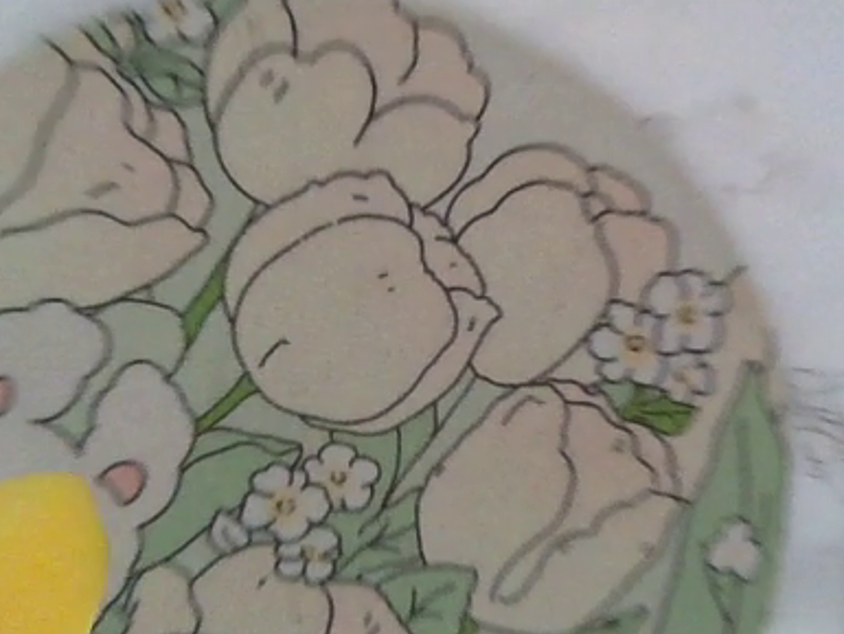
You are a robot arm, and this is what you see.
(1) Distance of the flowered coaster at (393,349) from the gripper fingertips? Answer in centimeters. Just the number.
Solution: 6.9
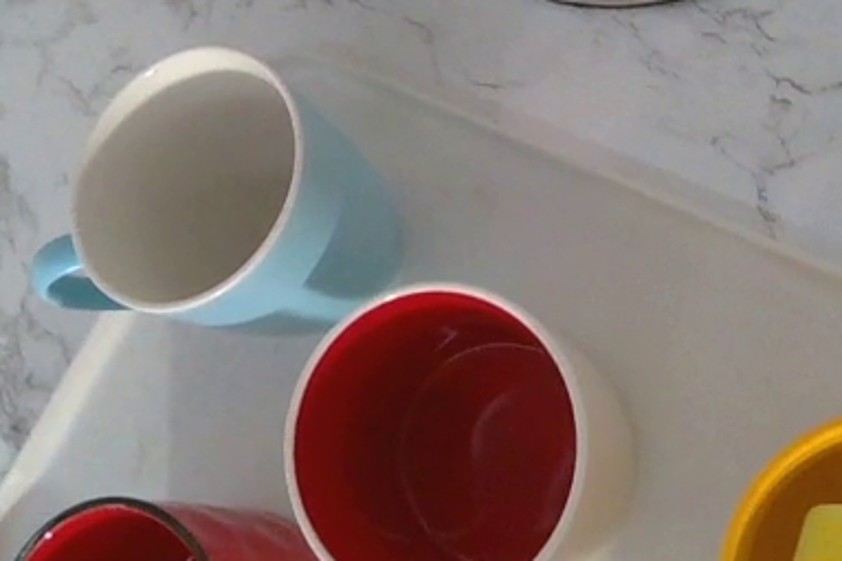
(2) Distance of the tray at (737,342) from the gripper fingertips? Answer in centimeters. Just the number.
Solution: 21.5
